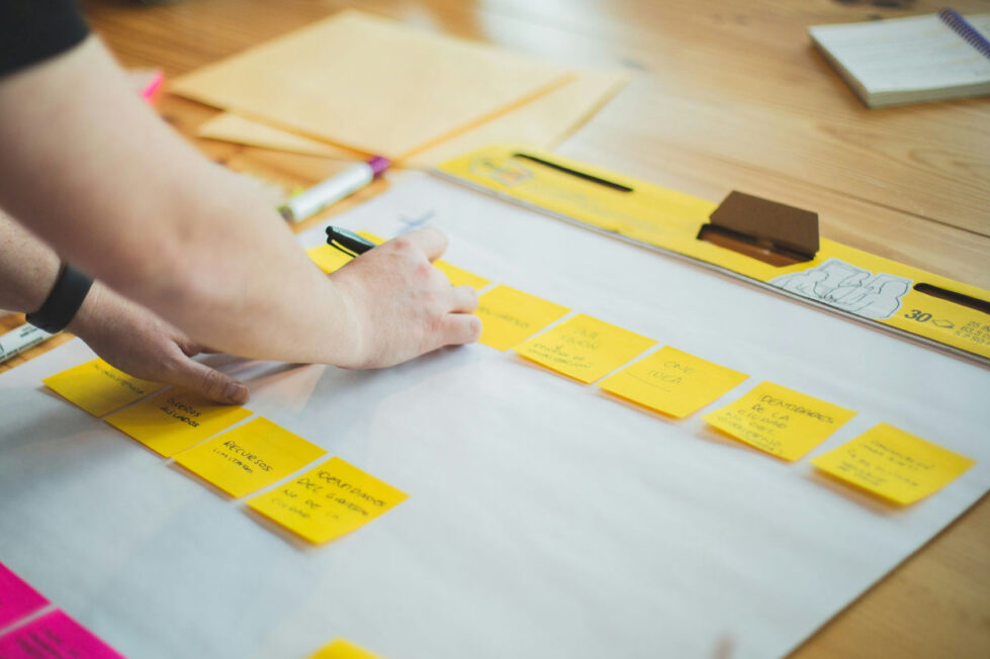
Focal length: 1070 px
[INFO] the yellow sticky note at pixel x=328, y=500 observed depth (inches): 23.9
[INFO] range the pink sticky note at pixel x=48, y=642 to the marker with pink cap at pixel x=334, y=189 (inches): 18.3
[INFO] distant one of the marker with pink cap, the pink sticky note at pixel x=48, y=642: marker with pink cap
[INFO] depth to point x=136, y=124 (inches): 18.7
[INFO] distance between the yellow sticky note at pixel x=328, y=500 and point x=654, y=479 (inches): 7.2
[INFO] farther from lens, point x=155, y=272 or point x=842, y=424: point x=842, y=424
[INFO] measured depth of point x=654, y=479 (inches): 23.6
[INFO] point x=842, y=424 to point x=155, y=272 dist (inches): 15.8
